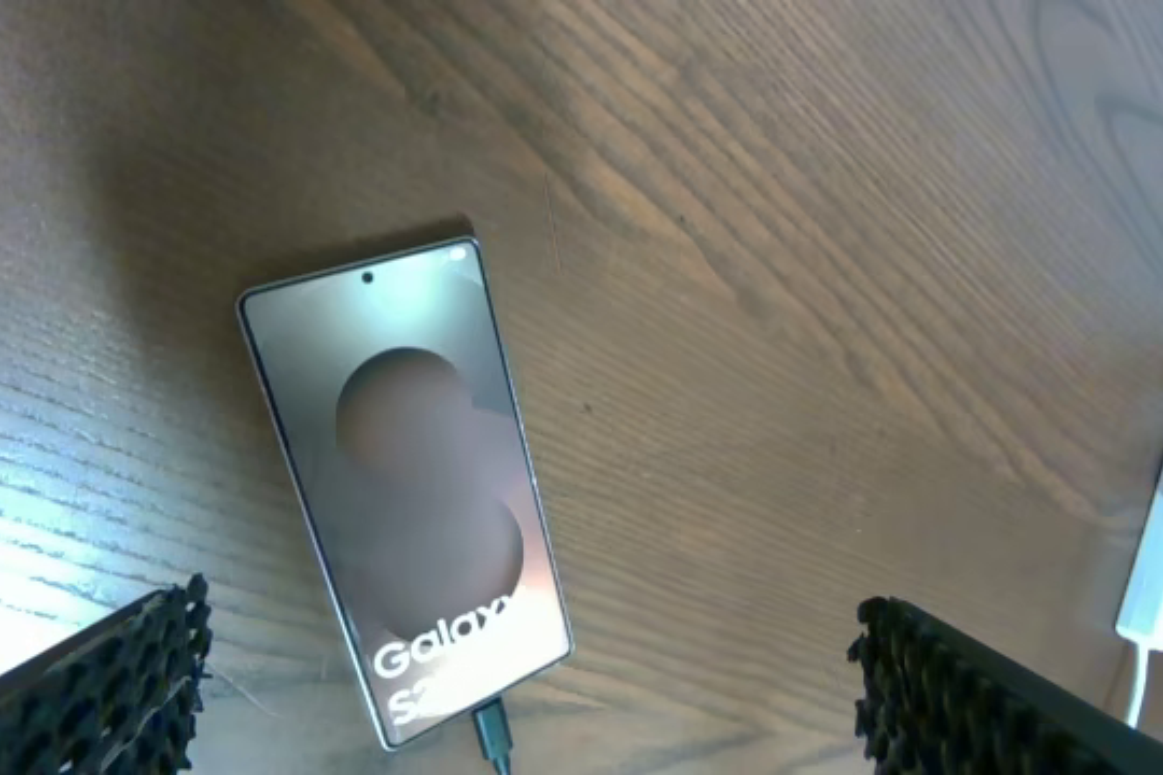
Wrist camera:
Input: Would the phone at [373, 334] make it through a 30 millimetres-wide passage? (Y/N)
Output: N
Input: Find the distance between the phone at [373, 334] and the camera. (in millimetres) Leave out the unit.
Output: 218
